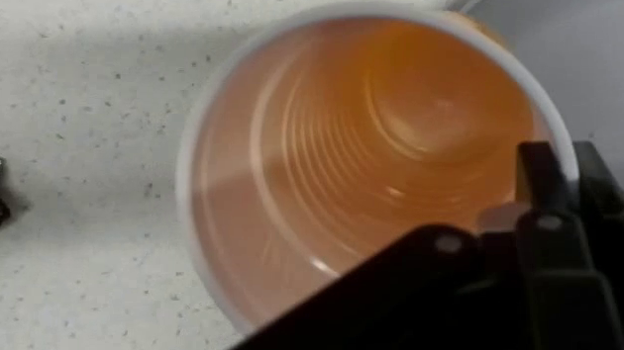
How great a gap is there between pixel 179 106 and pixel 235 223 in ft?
0.453

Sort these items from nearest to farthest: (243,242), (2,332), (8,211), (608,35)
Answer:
(243,242), (608,35), (8,211), (2,332)

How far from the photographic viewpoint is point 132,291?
14.39 inches

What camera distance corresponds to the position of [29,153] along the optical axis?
0.338 meters

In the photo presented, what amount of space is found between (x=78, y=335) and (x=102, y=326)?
0.012 metres

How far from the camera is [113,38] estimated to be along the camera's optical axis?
31.5 centimetres

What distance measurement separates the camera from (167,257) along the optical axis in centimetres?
35.7

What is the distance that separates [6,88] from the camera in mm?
326

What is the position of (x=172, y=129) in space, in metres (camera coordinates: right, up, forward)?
(-0.060, 0.021, 0.330)

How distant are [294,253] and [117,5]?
15.3cm

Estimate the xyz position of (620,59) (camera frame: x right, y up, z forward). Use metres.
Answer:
(0.137, 0.051, 0.302)

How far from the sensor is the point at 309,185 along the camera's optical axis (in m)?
0.223

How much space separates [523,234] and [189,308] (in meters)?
0.272

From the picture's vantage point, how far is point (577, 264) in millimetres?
107

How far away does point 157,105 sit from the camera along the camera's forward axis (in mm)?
326

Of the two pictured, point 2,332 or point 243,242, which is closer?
point 243,242

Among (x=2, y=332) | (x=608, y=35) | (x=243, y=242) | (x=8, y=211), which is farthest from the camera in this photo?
(x=2, y=332)

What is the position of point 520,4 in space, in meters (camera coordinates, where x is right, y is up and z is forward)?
(0.088, 0.072, 0.292)

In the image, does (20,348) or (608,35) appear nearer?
(608,35)

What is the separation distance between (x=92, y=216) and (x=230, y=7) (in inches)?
4.60

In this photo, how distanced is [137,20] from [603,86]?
0.204m

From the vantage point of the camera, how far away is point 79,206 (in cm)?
34.8
